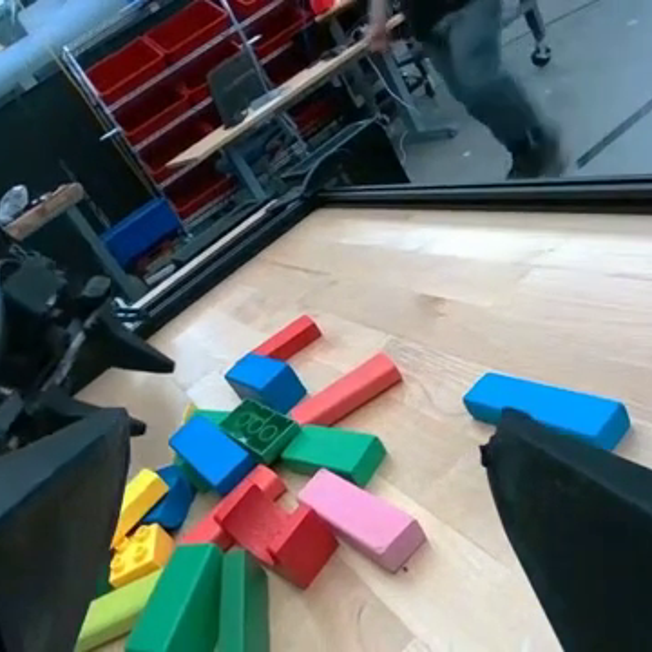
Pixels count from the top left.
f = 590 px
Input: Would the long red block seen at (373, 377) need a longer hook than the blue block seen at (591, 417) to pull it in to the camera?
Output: Yes
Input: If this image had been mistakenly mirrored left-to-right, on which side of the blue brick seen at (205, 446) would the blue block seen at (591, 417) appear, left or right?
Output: Left
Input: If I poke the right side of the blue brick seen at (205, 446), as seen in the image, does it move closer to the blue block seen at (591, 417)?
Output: No
